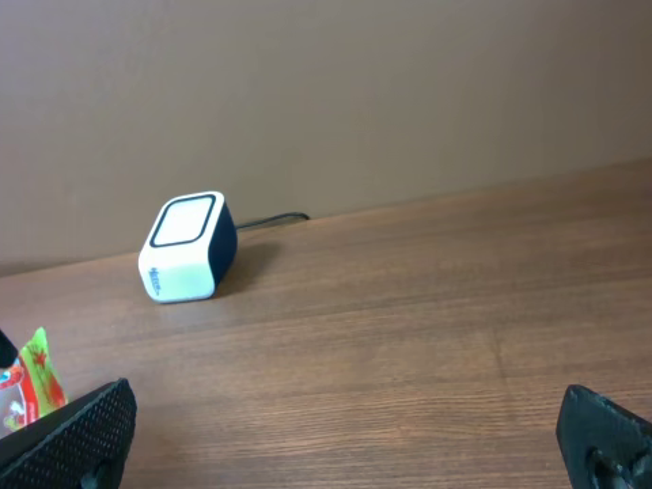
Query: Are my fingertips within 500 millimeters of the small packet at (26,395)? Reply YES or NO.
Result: YES.
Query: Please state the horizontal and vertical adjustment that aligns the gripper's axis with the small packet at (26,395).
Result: Left by 254 millimeters, then down by 181 millimeters.
